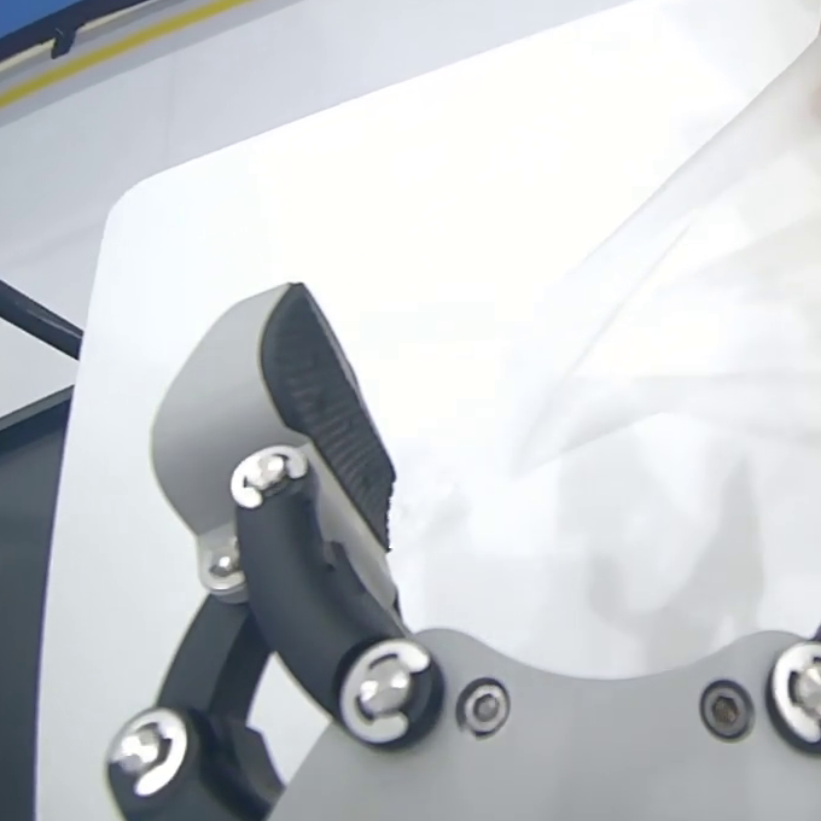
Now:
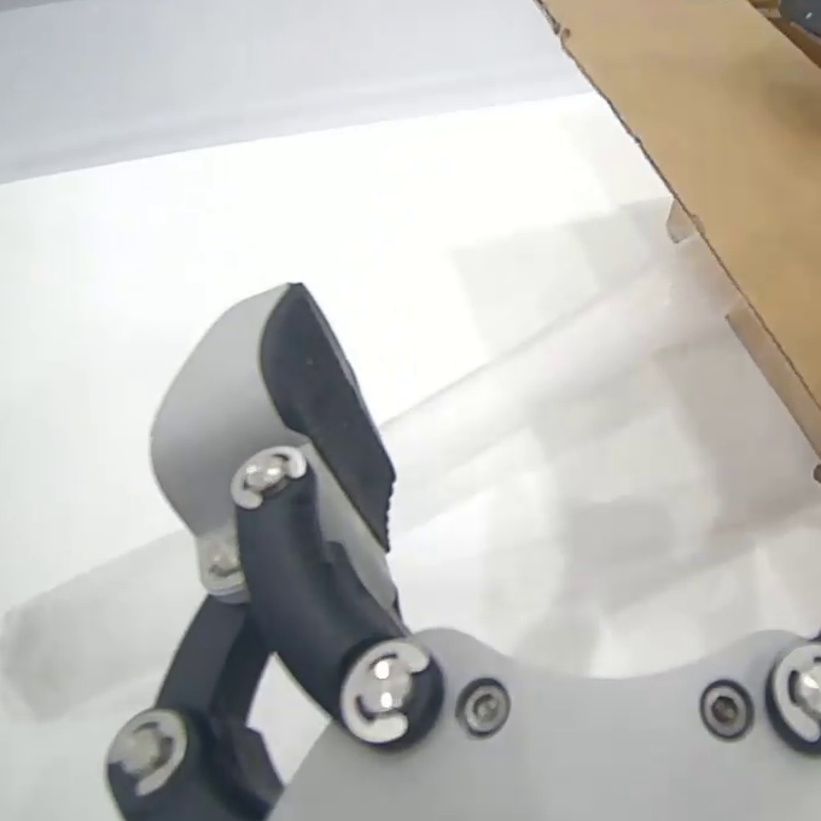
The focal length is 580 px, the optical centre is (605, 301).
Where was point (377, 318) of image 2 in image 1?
[491, 248]
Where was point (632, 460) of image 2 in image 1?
[783, 385]
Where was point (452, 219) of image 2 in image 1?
[564, 135]
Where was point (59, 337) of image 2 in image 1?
[216, 296]
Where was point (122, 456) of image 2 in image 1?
hidden
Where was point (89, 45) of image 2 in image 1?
[274, 56]
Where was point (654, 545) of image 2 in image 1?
[816, 485]
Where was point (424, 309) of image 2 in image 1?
[538, 234]
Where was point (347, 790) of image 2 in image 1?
on the gripper
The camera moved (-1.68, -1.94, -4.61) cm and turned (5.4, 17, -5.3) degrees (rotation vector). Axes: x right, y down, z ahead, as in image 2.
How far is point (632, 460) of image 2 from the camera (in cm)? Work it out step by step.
In image 1: (783, 385)
Lens distortion: small
Corrected for the turn = (783, 385) rotated by (-5.4, -17, 5.3) degrees = (597, 445)
Parallax in x = 597 - 632 = -35 px
Pixels from centre = 597 - 605 = -8 px
Depth = (focal length × move right - pixels from centre × move ahead) / parallax = (580 × (-1.68) - (-8) × (-4.61)) / (-35) = (-974.4 - 36.88) / (-35) = -1011.28 / (-35) = 28.9 cm
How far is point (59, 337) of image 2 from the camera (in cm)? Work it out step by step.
In image 1: (216, 296)
Lens distortion: too large to triangulate
Estimated depth ≈ 28.3 cm
